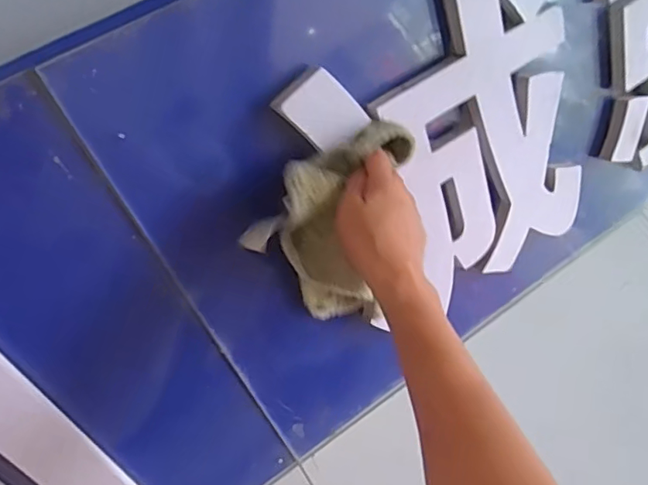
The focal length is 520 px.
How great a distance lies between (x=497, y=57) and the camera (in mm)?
504

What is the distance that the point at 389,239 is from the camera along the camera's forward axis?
0.39m

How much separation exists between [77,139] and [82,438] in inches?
10.60

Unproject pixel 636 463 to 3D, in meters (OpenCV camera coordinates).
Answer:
(0.417, 0.296, 0.699)

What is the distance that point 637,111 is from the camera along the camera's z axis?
2.084 feet

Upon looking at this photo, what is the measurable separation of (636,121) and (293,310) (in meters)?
0.48

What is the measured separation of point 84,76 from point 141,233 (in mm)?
127

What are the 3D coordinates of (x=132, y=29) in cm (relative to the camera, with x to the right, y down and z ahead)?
(-13.8, -15.3, 36.8)

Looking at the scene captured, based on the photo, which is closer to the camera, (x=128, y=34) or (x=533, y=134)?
(x=128, y=34)

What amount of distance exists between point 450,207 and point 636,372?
397 mm

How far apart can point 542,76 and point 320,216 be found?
29.3 cm

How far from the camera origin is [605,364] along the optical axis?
75.2 centimetres

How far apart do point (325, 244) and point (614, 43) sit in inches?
16.39

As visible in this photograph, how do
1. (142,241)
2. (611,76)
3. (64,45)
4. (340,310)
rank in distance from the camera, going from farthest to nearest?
1. (611,76)
2. (340,310)
3. (142,241)
4. (64,45)

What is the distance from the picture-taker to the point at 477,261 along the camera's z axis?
605 mm

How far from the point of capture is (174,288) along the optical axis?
454 millimetres

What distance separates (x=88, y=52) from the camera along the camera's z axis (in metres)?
0.36

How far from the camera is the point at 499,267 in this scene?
62.4 cm

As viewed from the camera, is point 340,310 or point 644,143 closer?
point 340,310

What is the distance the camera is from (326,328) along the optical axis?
0.59 metres

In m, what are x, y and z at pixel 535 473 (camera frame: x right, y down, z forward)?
(0.116, 0.127, 0.288)

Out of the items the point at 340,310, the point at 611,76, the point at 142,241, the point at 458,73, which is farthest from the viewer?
the point at 611,76
